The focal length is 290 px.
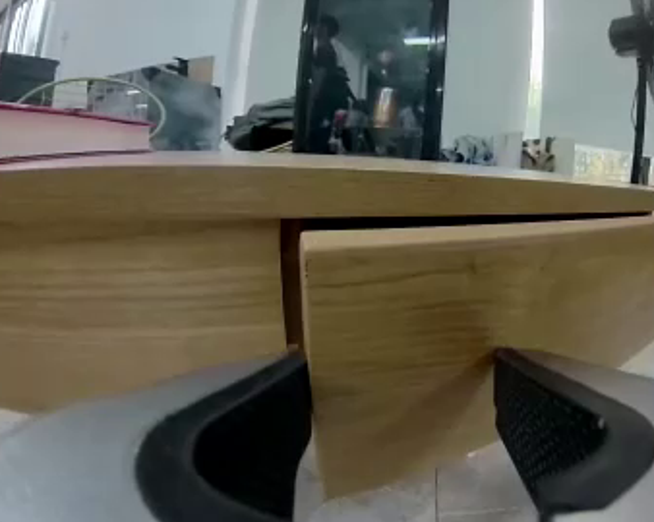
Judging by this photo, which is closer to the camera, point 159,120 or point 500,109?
point 159,120

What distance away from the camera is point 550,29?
1029 mm

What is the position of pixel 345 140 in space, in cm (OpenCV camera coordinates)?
(3.7, -30.0, 69.2)

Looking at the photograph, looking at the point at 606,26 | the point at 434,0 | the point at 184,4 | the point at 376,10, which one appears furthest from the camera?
the point at 184,4

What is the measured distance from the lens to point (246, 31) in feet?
4.912

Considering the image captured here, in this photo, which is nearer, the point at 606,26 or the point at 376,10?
the point at 376,10

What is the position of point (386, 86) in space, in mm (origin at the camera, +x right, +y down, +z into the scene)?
(126, -418, 609)

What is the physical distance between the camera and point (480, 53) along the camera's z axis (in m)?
1.225

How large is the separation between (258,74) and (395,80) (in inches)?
54.15

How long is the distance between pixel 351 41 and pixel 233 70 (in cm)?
125.3

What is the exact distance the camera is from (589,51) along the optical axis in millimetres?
983

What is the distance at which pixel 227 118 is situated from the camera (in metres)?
1.599

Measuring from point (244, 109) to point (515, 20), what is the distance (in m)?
1.748

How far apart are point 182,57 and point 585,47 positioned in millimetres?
2495

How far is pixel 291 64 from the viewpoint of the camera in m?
1.536

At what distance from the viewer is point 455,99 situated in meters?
1.365

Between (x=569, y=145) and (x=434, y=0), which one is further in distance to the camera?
(x=569, y=145)

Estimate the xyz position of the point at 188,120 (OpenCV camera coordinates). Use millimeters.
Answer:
(-712, -657, 1337)

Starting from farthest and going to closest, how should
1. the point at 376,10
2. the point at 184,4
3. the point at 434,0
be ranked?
the point at 184,4 → the point at 376,10 → the point at 434,0

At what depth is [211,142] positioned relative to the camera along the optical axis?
5.028 ft

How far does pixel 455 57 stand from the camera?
127.9cm

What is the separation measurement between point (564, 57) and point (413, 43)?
4.649 feet

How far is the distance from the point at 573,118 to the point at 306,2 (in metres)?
1.606
